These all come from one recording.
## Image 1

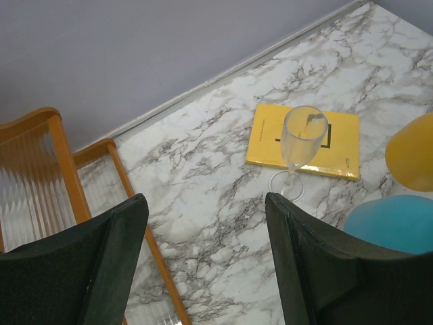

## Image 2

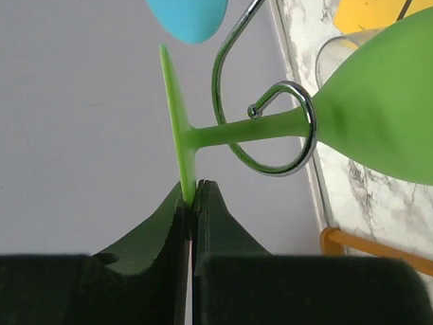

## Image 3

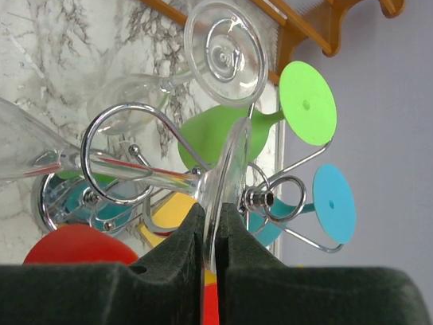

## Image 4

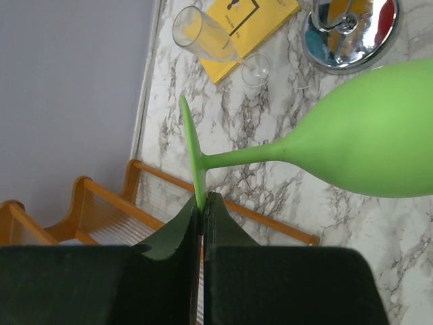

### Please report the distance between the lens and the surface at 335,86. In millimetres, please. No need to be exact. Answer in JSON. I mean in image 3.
{"estimate_mm": 738}

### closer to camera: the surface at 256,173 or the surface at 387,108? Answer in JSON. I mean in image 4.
{"estimate": "surface at 387,108"}

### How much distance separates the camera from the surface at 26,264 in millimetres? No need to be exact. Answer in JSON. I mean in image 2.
{"estimate_mm": 34}

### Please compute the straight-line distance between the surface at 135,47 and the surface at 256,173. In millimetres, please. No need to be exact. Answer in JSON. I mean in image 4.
{"estimate_mm": 456}

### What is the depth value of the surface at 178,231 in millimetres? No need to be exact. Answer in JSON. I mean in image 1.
{"estimate_mm": 499}

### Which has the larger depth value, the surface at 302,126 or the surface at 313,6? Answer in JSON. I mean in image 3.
{"estimate": "surface at 313,6"}

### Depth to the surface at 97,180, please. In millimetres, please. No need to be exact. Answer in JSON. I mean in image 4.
{"estimate_mm": 674}

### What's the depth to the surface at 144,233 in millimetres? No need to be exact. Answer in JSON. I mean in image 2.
{"estimate_mm": 92}

